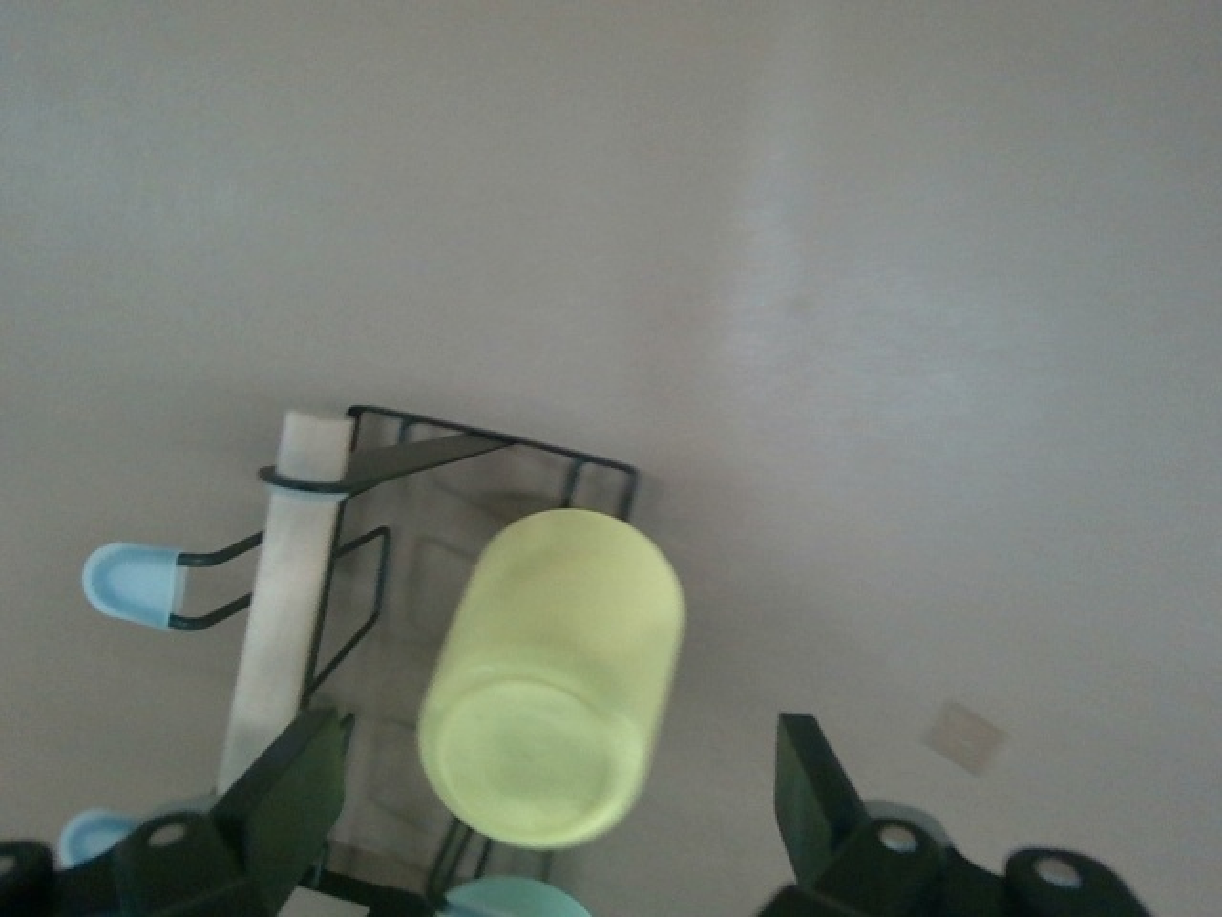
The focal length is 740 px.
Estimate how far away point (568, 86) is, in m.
0.31
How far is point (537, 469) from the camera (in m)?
0.33
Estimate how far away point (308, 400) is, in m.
0.33
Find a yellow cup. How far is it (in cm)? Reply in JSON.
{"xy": [552, 677], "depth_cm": 17.9}
